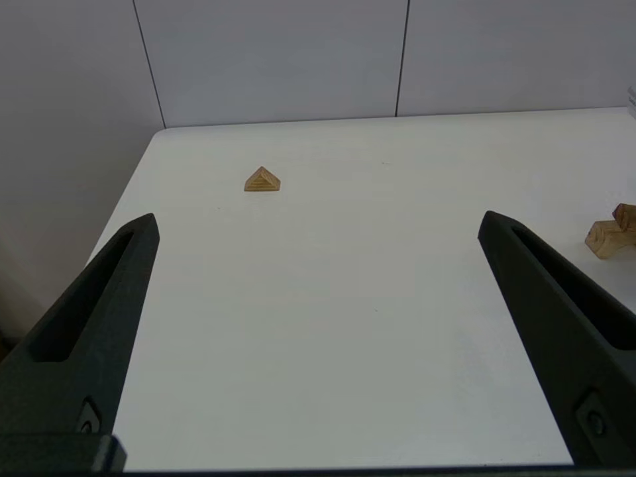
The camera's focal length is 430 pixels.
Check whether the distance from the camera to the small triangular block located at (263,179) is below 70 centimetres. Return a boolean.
true
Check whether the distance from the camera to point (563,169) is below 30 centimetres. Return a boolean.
false
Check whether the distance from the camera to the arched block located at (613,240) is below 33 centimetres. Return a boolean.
false
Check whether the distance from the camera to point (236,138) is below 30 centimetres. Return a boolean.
false
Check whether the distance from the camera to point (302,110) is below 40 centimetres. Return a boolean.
false
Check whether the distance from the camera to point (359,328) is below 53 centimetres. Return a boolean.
true
